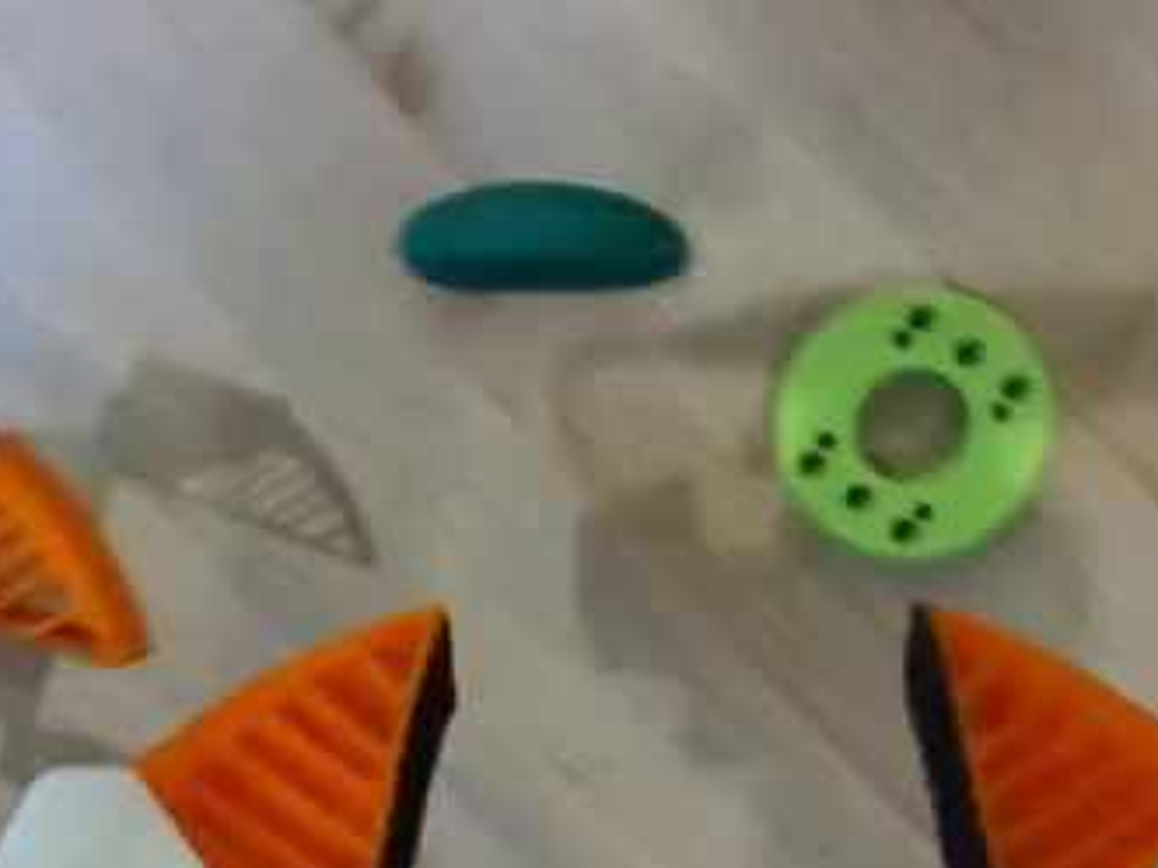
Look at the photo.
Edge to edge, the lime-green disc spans 8.9 cm.
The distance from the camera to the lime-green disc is 40.9 cm.
